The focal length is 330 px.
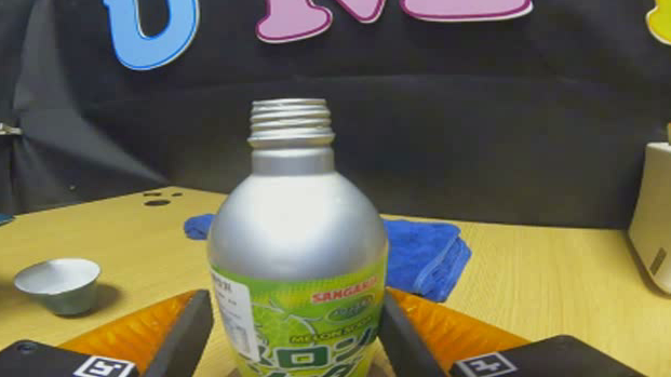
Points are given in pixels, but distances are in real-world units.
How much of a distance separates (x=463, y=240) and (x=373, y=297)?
0.286m

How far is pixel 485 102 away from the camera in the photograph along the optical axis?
400 millimetres

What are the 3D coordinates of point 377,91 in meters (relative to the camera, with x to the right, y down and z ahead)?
(0.064, -0.157, 0.451)

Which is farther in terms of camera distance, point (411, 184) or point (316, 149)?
point (411, 184)

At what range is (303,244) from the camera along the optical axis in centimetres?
10.5

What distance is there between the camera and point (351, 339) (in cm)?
11.8

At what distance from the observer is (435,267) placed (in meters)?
0.302

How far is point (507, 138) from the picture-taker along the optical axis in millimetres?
408

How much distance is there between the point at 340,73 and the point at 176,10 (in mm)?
349

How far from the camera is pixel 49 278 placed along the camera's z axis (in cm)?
22.7

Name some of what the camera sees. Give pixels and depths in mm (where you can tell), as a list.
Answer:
- uncovered white teacup (58, 283): 233 mm
- silver water bottle (297, 247)

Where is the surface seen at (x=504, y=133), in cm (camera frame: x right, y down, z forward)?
(24.1, -8.6, 40.6)

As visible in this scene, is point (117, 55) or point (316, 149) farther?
point (117, 55)

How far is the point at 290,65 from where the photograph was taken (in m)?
0.476

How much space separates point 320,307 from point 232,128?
0.514 m

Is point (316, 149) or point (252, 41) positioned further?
point (252, 41)

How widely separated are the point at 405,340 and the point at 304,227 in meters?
0.061

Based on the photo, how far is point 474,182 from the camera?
450mm
